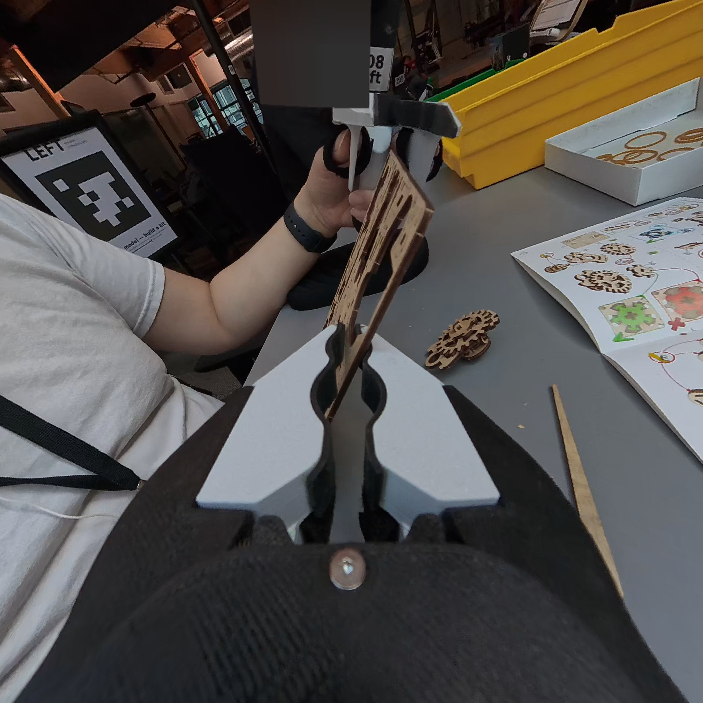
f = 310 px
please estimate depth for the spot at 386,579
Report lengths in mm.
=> 49 mm
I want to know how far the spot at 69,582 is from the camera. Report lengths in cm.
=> 21.8 cm
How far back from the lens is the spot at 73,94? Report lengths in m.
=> 4.379 m
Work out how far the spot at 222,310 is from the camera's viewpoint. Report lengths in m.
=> 0.407 m
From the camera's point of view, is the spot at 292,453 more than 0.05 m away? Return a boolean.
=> true
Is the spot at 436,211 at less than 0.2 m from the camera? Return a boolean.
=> false
